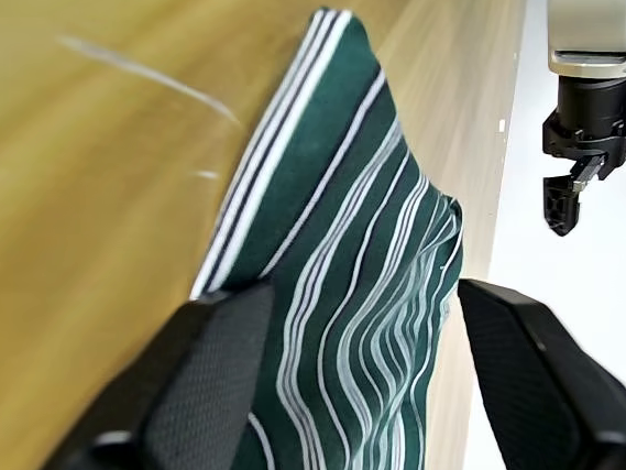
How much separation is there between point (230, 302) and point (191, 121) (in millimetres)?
49

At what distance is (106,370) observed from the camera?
78mm

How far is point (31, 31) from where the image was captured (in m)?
0.067

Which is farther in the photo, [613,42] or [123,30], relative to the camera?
[613,42]

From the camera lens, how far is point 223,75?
0.097 metres

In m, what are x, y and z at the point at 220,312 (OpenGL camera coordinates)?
(-0.021, -0.017, -0.075)

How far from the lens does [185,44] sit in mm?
91

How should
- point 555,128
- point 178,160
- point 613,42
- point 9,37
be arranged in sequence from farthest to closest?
point 555,128
point 613,42
point 178,160
point 9,37

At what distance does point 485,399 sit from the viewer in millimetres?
77

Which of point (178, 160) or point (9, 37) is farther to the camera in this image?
point (178, 160)

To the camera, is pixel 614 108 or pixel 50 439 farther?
pixel 614 108

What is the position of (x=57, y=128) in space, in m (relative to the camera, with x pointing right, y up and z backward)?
(-0.050, 0.021, -0.071)

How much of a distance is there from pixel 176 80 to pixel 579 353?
4.25 inches

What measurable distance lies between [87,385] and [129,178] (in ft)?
0.157

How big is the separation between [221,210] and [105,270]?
0.105 ft

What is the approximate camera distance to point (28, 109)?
0.219 feet

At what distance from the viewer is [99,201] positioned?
77mm

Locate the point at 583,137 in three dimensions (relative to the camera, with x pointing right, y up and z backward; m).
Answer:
(0.215, 0.078, -0.259)

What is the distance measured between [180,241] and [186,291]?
13 mm

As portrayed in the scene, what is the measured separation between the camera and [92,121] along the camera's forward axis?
76mm

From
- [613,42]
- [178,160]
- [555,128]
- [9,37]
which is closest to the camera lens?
[9,37]

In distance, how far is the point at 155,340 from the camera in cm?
6.8
